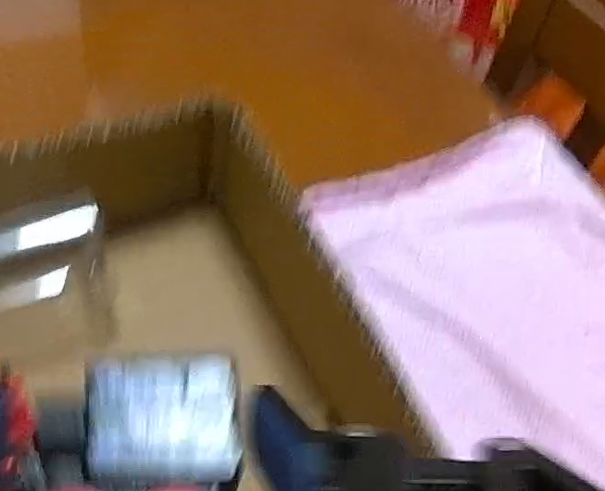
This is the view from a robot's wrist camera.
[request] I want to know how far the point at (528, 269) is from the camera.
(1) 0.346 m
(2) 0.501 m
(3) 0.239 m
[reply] 1
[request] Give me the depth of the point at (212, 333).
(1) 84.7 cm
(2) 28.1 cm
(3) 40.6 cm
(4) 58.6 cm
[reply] 2
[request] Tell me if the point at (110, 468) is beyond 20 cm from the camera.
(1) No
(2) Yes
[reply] 1
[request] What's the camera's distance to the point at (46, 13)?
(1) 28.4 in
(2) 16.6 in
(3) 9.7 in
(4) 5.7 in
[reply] 2
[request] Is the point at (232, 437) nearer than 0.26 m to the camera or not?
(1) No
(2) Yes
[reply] 2
